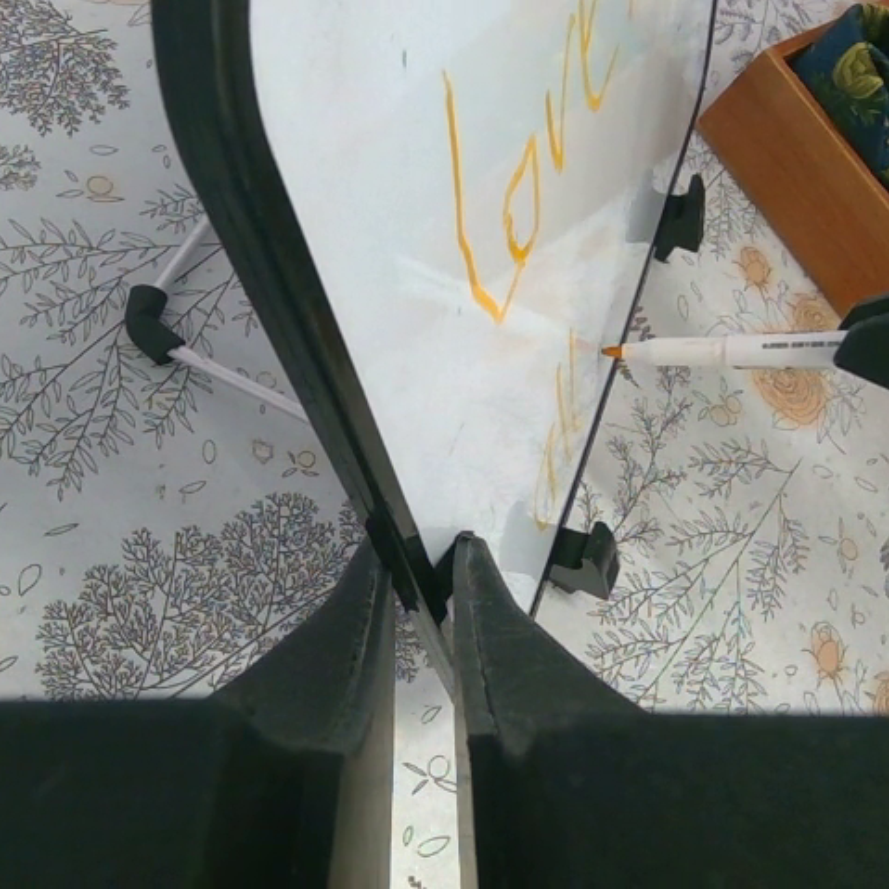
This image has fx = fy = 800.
1. Suppose you drive the end effector forward by 48 millimetres. Would you still come up short of the marker @ <793, 349>?
Yes
2. please estimate depth for the whiteboard @ <477, 119>
Give it in mm.
Roughly 115 millimetres
3. To get my fingers lined up with the marker @ <793, 349>, which way and how far do I move sideways? Give it in mm.
97 millimetres to the right
